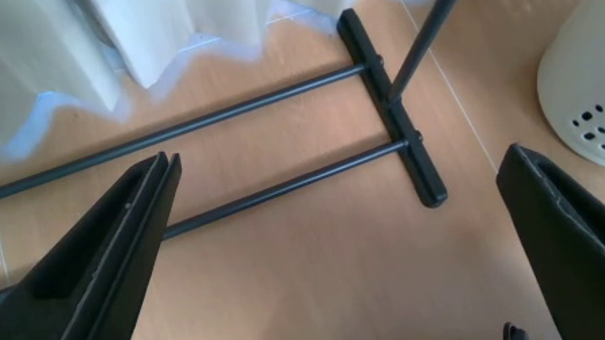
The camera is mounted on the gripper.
Camera distance of pixel (208, 188)? Tell me briefly.

30.4 inches.

If I'm looking through this camera, how far away is pixel (327, 187)? Tell me briefly.

About 31.0 inches.

From the camera, how far is pixel (429, 91)? Tell me briefly.

About 33.9 inches.

Has pixel (442, 140) got more than 20 inches of space between it and the camera?

Yes

Give me the depth of pixel (361, 121). Tell me briefly.

Maybe 32.7 inches.

Is the separation between pixel (217, 113) and the camera under 10 inches?

No

So how far away from us is pixel (474, 287) in this picture? Tell me briefly.

Roughly 29.3 inches from the viewpoint.

